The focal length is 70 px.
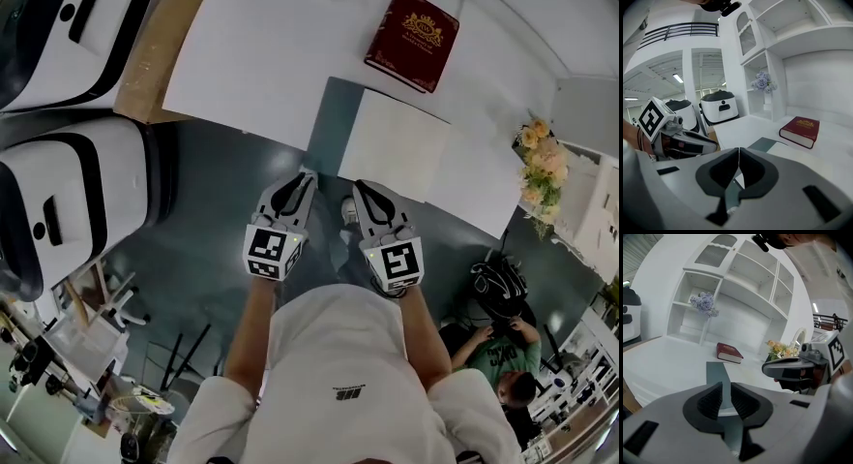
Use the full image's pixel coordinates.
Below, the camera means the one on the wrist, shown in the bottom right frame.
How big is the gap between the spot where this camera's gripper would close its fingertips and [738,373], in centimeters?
21.4

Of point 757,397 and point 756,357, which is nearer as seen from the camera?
point 757,397

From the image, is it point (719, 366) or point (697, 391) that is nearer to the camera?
point (697, 391)

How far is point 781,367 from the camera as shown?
0.121 m

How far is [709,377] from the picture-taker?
211 mm

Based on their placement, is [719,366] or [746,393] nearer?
[746,393]

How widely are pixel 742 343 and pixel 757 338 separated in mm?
212

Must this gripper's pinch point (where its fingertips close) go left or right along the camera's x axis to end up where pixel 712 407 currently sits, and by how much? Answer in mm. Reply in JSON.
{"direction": "left", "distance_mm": 20}

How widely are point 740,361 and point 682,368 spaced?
32.2cm

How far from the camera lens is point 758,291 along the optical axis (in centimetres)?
64.1

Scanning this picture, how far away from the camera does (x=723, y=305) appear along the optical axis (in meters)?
0.595

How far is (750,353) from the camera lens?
81.0 centimetres

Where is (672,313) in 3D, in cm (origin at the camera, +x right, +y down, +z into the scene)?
(-44.4, -25.4, 30.8)

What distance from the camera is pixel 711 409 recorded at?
0.218 feet

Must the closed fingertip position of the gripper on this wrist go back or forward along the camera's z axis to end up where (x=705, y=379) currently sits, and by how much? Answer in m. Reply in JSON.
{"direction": "forward", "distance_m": 0.087}

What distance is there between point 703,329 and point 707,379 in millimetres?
329

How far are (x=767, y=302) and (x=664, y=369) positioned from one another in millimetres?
743

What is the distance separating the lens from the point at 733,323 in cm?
69.4

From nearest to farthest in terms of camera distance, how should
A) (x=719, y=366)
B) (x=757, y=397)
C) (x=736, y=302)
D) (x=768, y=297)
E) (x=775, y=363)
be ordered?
(x=757, y=397) → (x=775, y=363) → (x=719, y=366) → (x=768, y=297) → (x=736, y=302)

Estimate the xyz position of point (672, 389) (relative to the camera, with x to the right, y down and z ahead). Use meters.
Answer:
(-0.158, 0.103, 0.105)

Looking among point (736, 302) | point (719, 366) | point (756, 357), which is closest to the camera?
point (719, 366)

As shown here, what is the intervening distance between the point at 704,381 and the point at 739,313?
699 mm

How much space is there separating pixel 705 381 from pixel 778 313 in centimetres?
78.5

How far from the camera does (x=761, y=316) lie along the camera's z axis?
0.774 metres

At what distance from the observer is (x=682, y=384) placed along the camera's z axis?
13.4cm

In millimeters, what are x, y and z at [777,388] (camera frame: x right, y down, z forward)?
(220, 211, 325)

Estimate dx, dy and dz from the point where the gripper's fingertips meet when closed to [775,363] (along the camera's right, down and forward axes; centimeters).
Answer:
(9.3, -2.2, 3.1)
